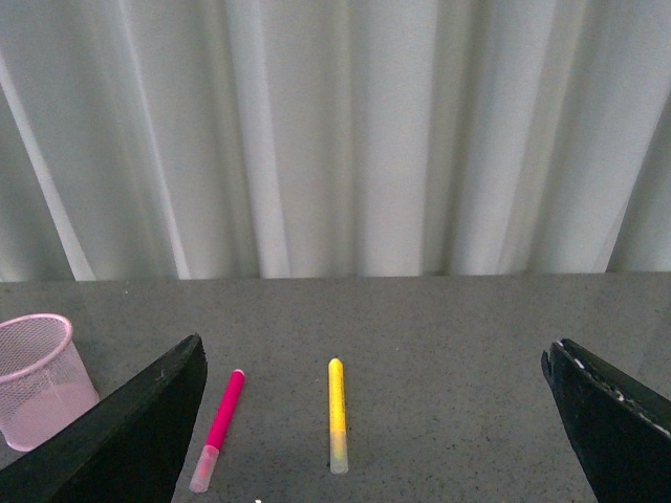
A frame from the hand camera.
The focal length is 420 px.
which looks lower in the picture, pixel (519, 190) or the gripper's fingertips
the gripper's fingertips
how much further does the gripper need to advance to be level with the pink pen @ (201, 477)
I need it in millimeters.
135 millimeters
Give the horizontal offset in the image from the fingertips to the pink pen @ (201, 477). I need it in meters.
0.123 meters to the left
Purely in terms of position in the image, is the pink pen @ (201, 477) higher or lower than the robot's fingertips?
lower
